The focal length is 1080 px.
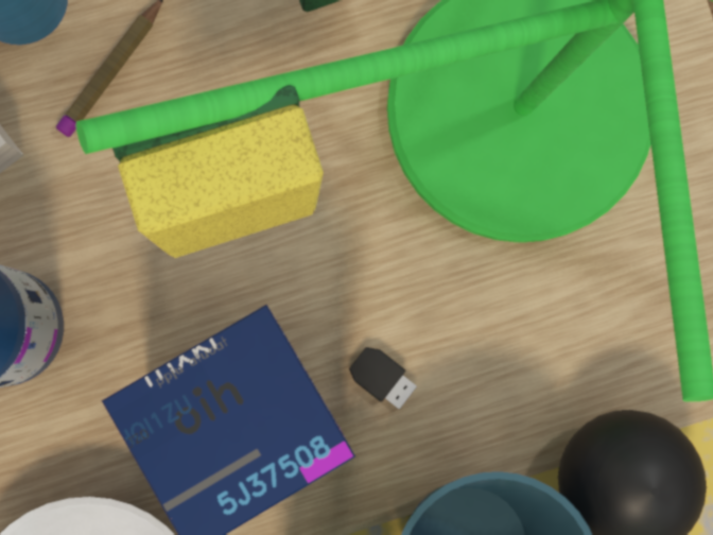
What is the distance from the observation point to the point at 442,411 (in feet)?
1.76

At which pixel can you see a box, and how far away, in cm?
(228, 427), 40.2 cm

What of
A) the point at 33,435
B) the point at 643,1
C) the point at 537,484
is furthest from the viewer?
the point at 33,435

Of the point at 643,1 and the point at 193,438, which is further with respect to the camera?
the point at 193,438

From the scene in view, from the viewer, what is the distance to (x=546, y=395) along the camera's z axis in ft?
1.77

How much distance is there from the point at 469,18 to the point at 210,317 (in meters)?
0.20

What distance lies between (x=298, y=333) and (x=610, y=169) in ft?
0.57

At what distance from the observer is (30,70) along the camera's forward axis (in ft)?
1.76

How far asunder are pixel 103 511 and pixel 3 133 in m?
0.19

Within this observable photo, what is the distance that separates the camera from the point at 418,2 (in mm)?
550

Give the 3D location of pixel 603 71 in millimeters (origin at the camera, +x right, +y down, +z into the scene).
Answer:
(122, -97, 538)

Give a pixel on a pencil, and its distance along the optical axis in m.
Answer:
(108, 70), 0.530 m

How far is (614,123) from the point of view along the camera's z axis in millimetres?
537

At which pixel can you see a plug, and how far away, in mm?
[381,377], 526 mm

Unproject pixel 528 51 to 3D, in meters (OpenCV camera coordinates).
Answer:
(0.085, -0.107, 0.537)

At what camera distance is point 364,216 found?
0.54 metres

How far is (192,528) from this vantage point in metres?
0.40

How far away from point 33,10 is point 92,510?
23.0 centimetres

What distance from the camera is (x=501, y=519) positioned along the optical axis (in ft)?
1.74
